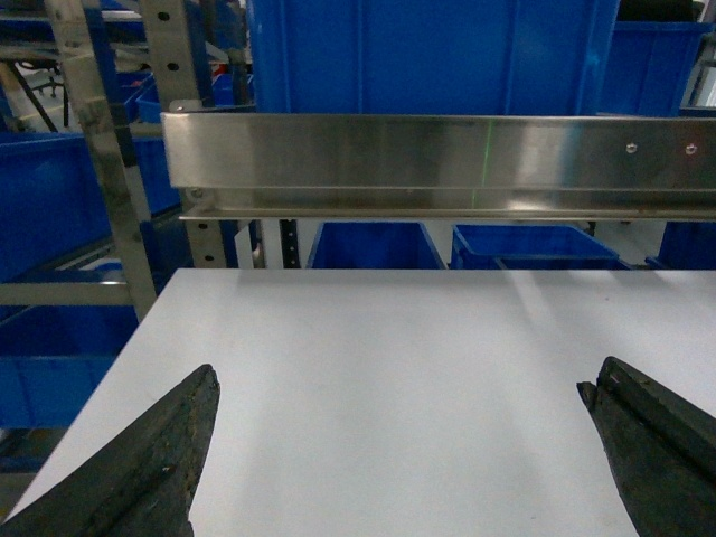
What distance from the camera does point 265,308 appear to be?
466mm

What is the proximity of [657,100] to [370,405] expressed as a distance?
35.40 inches

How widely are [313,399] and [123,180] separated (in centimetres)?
37.5

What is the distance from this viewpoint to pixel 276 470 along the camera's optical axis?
30.3cm

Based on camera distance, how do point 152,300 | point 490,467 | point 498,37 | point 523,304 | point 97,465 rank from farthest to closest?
point 152,300, point 523,304, point 498,37, point 490,467, point 97,465

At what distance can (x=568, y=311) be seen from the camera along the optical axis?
466 millimetres

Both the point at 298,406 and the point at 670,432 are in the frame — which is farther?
the point at 298,406

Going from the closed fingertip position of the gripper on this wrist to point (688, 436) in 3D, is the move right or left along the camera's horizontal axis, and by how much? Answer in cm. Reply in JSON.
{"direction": "right", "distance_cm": 4.5}

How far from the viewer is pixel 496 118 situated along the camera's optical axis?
0.402m

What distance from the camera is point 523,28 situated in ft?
1.265

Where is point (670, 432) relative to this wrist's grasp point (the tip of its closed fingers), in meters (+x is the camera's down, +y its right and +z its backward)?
(0.004, 0.045, 0.020)

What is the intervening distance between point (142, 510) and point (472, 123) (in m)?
0.397

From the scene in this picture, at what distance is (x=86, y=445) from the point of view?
12.41 inches

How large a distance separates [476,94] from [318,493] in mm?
352

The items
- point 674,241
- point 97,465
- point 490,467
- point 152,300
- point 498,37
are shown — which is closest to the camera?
point 97,465

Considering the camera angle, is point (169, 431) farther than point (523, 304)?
No

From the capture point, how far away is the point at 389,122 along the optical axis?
401 mm

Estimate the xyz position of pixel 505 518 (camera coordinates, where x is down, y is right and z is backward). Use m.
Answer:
(0.144, 0.083, -0.274)

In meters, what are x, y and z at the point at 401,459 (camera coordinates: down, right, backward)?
(0.123, 0.022, -0.312)

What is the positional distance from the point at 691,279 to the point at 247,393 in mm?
508

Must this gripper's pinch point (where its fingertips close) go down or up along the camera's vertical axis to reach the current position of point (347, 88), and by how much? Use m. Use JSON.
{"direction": "up", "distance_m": 0.196}

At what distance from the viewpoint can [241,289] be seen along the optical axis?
1.622 feet

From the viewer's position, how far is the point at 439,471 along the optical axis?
0.995 feet

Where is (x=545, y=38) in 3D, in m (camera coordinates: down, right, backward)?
(-0.210, 0.153, -0.389)

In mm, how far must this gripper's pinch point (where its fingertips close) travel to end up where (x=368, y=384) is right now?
282

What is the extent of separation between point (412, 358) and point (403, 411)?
63mm

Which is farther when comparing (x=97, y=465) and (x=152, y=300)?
(x=152, y=300)
